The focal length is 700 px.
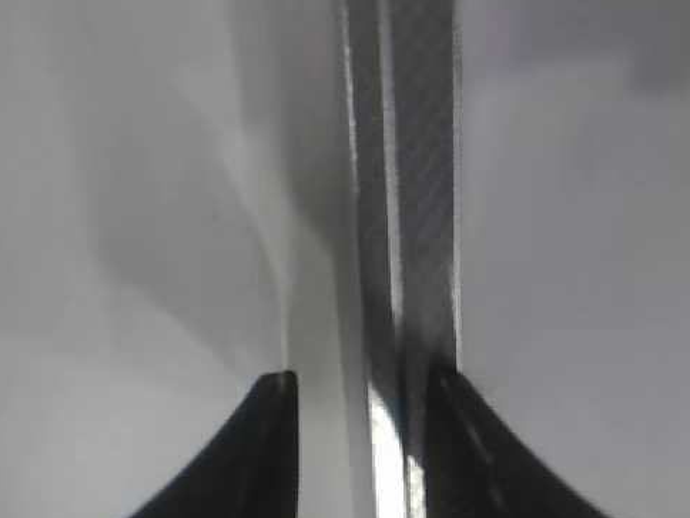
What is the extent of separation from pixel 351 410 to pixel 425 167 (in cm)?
4.8

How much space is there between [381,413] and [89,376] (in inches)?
2.05

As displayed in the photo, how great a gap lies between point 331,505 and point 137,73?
0.09 metres

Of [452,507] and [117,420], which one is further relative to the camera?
[117,420]

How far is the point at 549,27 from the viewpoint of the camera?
107 mm

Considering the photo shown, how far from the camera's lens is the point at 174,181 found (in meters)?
0.11

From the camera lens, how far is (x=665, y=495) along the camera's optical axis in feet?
0.46

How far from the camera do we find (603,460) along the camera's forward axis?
137 millimetres

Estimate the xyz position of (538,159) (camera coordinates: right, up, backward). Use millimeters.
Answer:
(32, 16, -114)

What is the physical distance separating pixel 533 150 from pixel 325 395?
0.06 m

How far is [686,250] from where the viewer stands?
0.12 metres

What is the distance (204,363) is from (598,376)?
7.1 centimetres

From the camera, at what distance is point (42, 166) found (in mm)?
111

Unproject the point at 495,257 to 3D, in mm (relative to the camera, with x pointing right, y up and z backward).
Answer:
(26, 0, -120)

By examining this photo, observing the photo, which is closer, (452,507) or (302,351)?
(452,507)

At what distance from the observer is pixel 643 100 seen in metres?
0.11

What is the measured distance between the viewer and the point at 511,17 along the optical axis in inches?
4.18

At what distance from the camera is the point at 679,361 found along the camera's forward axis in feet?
0.43

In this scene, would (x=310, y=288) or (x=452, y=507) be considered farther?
(x=310, y=288)

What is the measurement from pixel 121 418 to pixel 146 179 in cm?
4.5

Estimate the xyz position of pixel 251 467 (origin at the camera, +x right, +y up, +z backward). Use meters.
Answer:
(-0.011, -0.025, -0.086)
